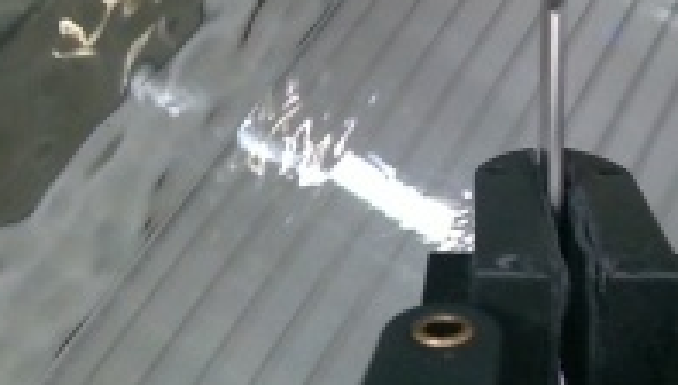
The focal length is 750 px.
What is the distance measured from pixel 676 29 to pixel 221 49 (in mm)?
116

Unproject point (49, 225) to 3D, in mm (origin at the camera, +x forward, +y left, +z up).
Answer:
(152, 53, -6)

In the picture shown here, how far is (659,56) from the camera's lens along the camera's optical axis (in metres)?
0.18

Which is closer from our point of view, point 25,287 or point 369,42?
point 25,287

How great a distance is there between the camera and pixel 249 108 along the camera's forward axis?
18.9cm

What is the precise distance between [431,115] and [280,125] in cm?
3.7

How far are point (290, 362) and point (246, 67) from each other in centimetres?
6.8

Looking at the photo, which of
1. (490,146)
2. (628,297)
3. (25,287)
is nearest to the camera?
(628,297)

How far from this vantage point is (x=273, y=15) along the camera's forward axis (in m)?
0.18

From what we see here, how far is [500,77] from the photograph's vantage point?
0.613 feet

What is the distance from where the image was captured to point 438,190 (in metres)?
0.18

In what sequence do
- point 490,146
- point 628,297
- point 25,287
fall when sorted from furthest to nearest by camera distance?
1. point 490,146
2. point 25,287
3. point 628,297

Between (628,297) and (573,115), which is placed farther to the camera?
(573,115)

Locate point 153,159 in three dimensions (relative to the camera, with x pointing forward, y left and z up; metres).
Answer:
(0.167, 0.038, 0.007)

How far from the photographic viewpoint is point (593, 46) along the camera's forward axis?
0.19 meters

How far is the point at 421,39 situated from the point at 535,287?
13.0cm

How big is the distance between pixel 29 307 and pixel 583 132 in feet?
0.42

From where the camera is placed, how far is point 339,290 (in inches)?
6.79

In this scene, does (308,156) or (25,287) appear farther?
(308,156)

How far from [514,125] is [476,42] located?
2.6 centimetres

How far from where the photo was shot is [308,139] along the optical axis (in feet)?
0.61

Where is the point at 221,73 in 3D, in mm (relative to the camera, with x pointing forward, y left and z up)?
(171, 25, 26)

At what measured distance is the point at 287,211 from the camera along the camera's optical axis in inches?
7.11
